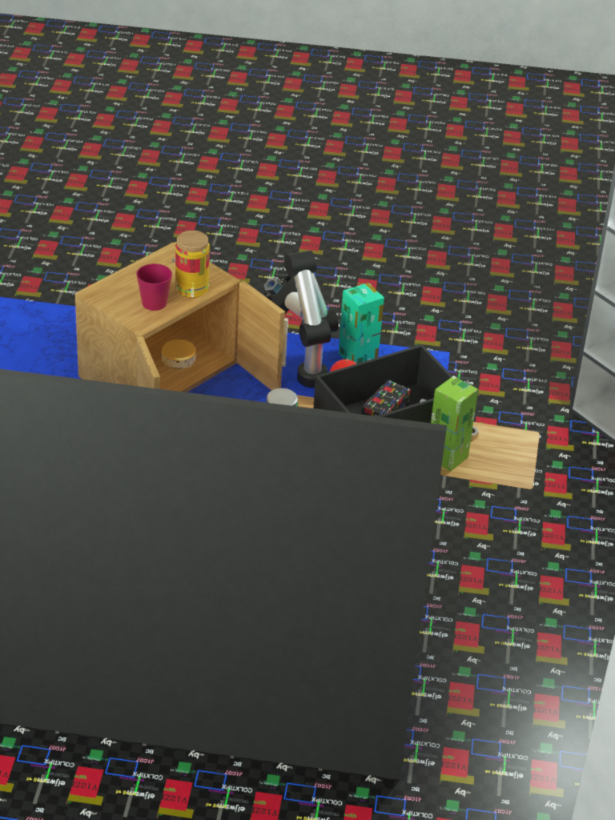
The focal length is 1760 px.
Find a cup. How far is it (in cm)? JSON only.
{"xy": [154, 285], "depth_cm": 410.6}
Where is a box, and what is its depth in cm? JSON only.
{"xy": [456, 417], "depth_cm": 405.1}
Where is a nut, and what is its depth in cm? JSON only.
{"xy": [272, 286], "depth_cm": 456.1}
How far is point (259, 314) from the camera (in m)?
4.261
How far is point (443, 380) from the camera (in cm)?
427.4
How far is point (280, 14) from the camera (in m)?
7.058
